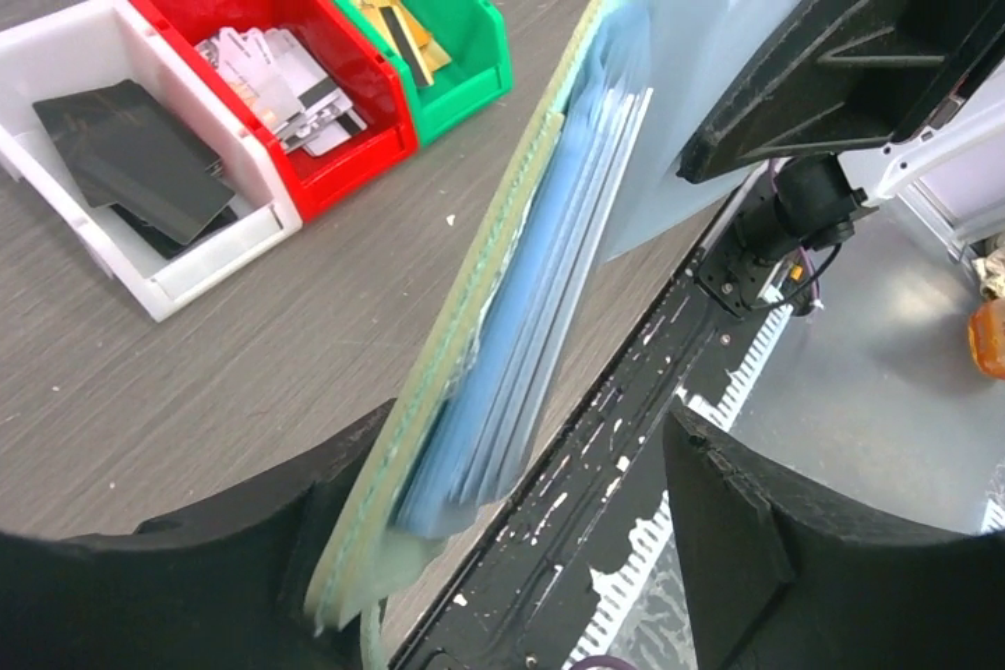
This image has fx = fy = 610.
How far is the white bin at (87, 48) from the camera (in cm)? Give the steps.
Physical size ~ 12.1 cm
Edges: (53, 207), (194, 76)
Size in the image = sqrt((194 - 53)**2 + (207 - 76)**2) = 192 px
Distance from the camera = focal length * physical size / size in the image = 610 * 12.1 / 192 = 38.4 cm
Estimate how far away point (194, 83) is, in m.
0.397
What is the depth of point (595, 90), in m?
0.092
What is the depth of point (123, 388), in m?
0.400
